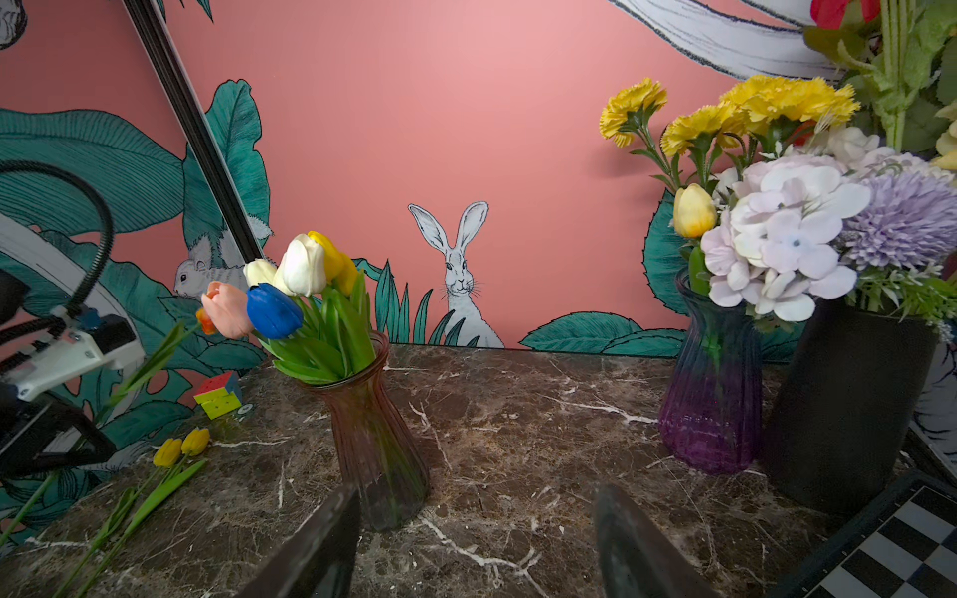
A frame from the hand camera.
- Calling sorted(objects, key=lambda o: o.y) on pixel coordinates with y pointing down, which is last, the white tulips at pixel 302,265 or the matte black vase at pixel 850,403?
= the matte black vase
- If this photo were rotated 90 degrees counterclockwise, would the matte black vase at pixel 850,403 end up below or above the white tulips at pixel 302,265?
= above
- Would a person facing the camera see the white tulips at pixel 302,265 to the left of the matte black vase at pixel 850,403?
= no
